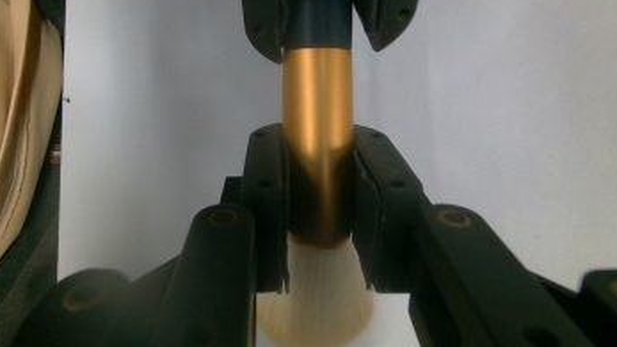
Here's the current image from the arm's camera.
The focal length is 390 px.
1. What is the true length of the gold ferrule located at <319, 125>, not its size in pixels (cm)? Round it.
4cm
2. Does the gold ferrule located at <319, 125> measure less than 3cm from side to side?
Yes
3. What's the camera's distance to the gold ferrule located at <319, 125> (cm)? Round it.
8cm
